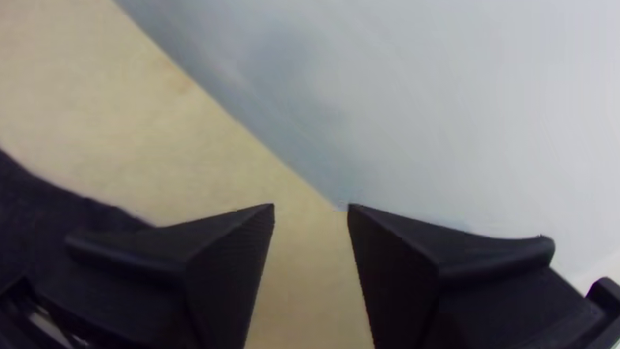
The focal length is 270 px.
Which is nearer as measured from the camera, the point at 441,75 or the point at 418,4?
the point at 418,4

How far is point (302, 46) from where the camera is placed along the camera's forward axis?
0.280 meters

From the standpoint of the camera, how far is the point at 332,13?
0.247 meters

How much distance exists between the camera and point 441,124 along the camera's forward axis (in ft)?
0.982

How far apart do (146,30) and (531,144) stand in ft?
1.858

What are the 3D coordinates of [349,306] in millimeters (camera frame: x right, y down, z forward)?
(33, 114, 211)

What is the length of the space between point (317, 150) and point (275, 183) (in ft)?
0.540

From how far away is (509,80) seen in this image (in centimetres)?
23.5

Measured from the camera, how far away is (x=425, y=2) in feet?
0.699

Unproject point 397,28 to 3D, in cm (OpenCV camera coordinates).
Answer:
(9.2, -14.9, 24.0)

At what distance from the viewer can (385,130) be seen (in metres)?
0.326

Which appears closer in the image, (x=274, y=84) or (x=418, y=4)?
(x=418, y=4)

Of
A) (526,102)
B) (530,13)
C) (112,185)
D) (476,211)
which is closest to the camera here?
(112,185)

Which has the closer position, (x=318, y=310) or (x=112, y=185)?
(x=112, y=185)

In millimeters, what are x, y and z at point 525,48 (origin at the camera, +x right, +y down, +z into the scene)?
(240, -129, 204)

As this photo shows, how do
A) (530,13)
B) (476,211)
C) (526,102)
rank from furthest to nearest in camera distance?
(476,211)
(526,102)
(530,13)

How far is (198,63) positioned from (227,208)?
242 mm

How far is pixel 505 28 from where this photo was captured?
0.656 feet

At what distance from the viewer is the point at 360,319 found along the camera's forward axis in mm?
212

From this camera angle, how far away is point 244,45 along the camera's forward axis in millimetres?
293

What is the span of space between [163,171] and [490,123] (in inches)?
13.54

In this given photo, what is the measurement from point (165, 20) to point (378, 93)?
30.0 centimetres

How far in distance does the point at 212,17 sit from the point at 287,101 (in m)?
0.145
